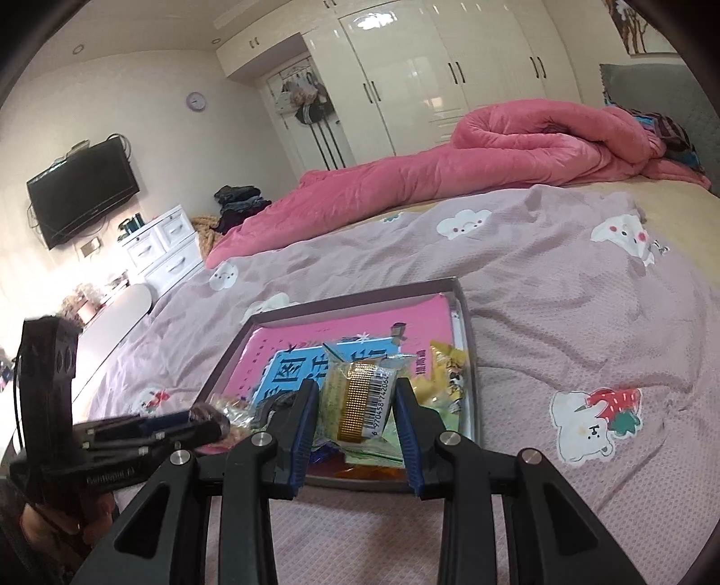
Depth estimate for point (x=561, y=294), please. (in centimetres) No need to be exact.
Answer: ~23 centimetres.
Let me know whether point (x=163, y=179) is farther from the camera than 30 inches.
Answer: Yep.
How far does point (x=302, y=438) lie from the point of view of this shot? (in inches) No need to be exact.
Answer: ~3 inches.
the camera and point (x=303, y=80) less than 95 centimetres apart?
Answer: Nope.
